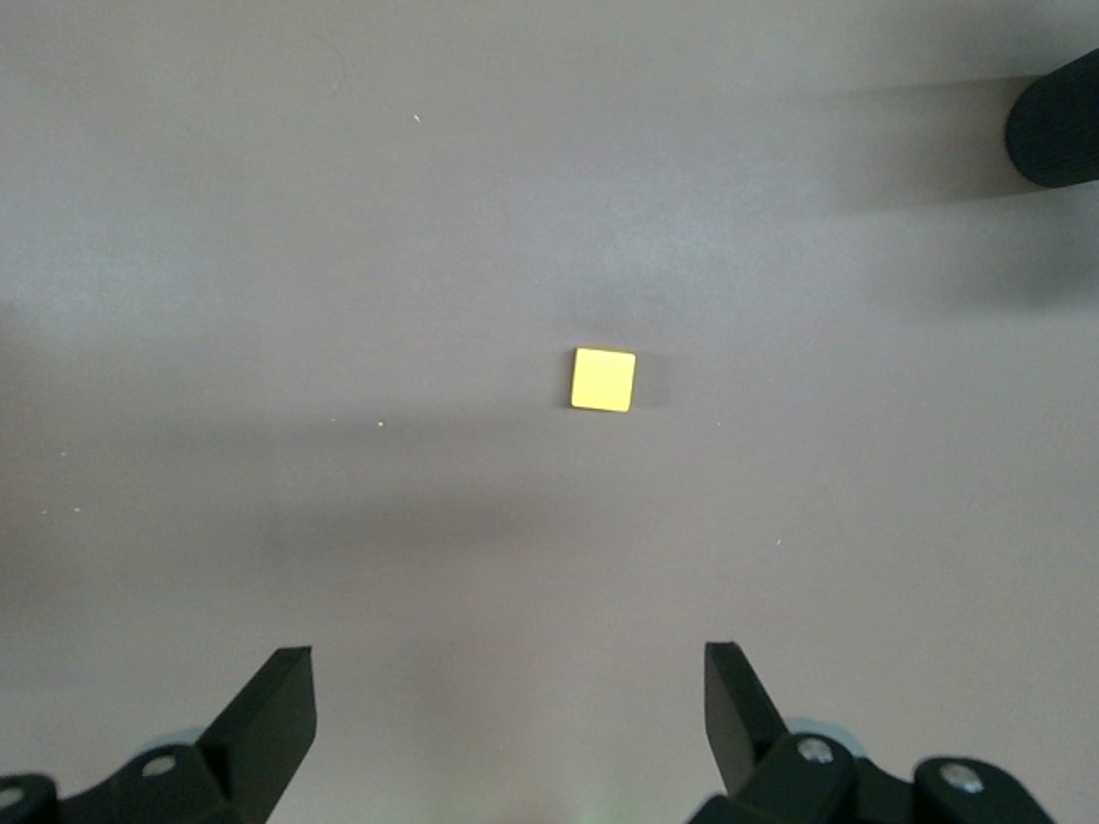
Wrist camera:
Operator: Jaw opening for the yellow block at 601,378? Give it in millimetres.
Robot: 52 mm
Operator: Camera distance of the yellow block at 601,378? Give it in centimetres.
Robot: 57.4 cm
